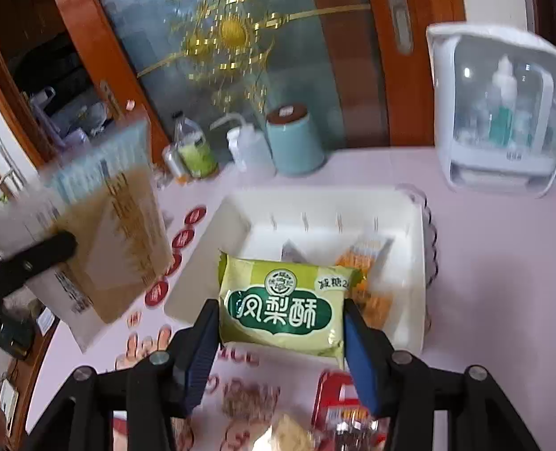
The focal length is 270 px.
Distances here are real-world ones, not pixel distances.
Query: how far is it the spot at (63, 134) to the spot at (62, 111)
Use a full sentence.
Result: The distance from the spot at (63, 134) to the spot at (62, 111) is 10.7 in.
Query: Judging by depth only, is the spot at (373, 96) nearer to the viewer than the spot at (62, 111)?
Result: yes
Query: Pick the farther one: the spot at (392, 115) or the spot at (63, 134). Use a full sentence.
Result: As for the spot at (392, 115) and the spot at (63, 134), the farther away is the spot at (63, 134).
